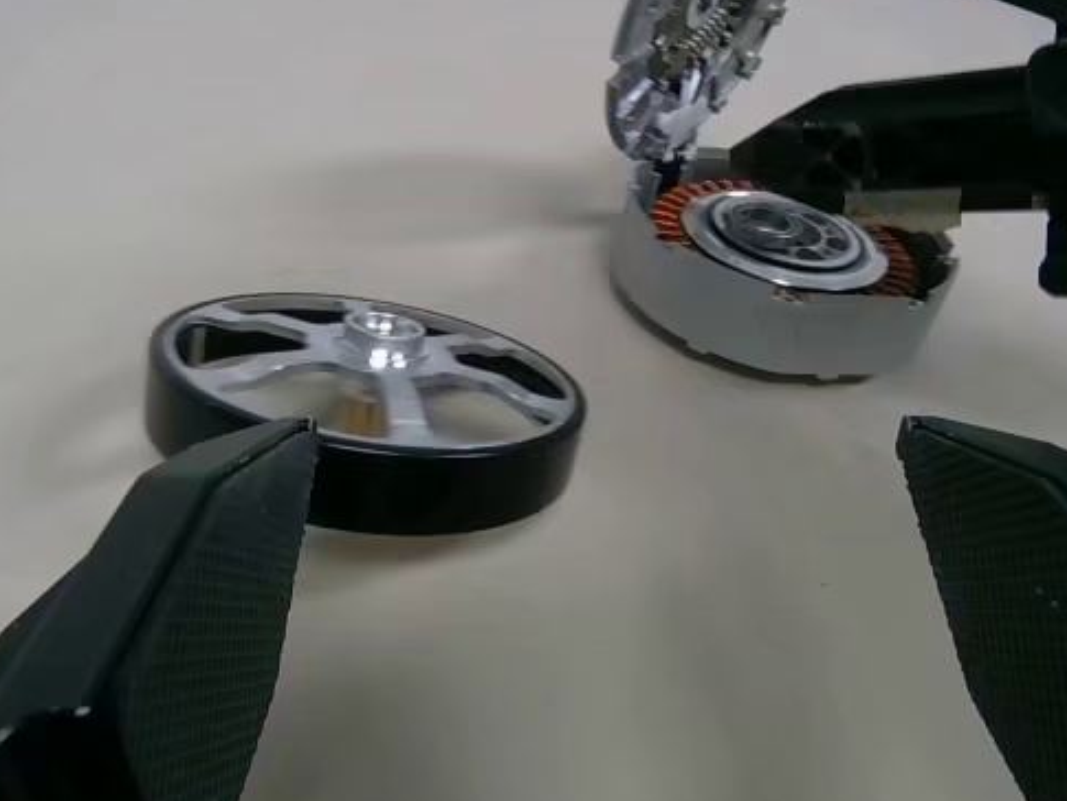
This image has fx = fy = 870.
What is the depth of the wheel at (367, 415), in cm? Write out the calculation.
Real size ≈ 7.5 cm
Edges: (149, 392), (577, 438)
Apparent size = √((577 − 149)² + (438 − 392)²) = 430 px
Depth = focal length × real size ÷ apparent size = 870 × 7.5 ÷ 430 = 15.2 cm
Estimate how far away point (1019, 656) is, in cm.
7.8
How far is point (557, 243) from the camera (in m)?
0.280
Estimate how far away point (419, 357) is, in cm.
16.7
